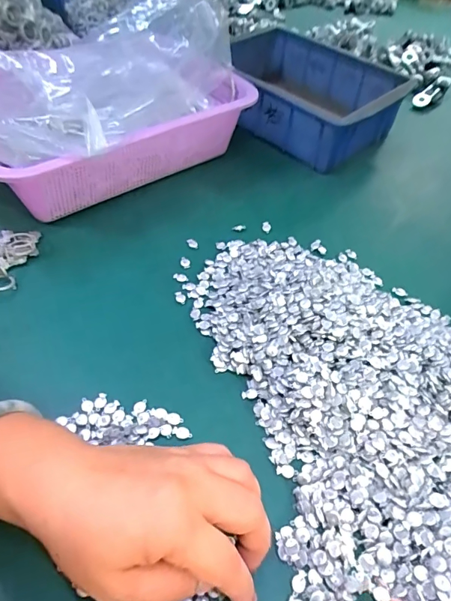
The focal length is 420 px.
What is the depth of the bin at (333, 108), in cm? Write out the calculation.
Endpoints: (230, 44), (398, 111)
True size ≈ 24.3 cm
Size in pixels = sqrt((398 - 230)^2 + (111 - 44)^2) = 181 px
Depth = focal length * true size / size in pixels = 420 * 24.3 / 181 = 56.4 cm
